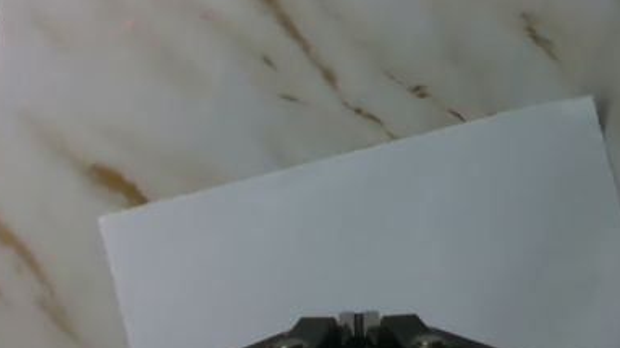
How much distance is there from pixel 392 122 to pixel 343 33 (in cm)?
5.9

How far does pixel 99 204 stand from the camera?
441 mm

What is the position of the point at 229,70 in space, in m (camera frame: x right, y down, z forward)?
(-0.047, -0.061, 0.429)

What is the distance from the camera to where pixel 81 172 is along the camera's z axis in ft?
1.446

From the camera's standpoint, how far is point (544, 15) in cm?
40.8

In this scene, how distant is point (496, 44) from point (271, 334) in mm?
212

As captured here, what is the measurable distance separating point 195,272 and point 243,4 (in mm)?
159

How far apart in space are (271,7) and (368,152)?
4.03 inches

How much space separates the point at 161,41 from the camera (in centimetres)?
43.2

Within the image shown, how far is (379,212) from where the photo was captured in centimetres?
42.4

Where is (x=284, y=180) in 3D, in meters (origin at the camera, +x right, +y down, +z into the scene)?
(-0.015, 0.004, 0.429)

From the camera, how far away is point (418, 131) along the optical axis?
16.50 inches

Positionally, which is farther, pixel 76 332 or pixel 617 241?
pixel 76 332

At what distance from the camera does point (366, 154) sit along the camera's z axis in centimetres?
42.3

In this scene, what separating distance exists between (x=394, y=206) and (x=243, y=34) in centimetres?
13.3

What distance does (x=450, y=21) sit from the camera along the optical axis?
1.359ft

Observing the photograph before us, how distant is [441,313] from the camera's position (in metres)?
0.423

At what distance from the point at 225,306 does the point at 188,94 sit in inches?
4.92

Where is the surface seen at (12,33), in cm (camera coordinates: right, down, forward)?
(-17.3, -8.3, 44.1)

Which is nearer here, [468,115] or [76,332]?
[468,115]
